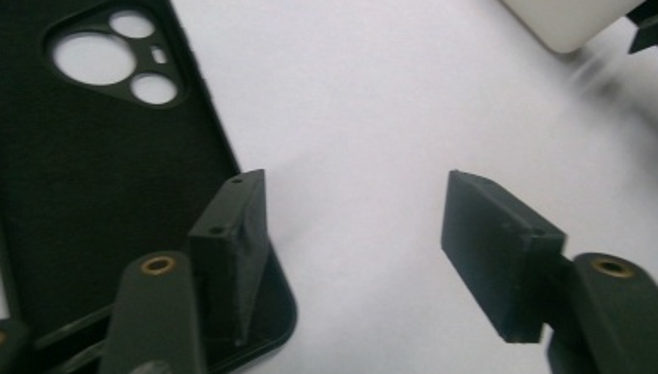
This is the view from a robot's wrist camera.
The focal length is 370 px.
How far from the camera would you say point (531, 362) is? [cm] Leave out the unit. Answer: 17.7
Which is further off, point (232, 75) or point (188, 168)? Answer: point (232, 75)
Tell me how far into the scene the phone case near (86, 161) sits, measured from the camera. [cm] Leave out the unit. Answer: 13.2
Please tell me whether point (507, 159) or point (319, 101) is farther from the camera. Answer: point (507, 159)
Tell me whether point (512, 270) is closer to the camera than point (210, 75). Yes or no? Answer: Yes.
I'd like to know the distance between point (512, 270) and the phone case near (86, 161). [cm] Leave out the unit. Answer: 14.1
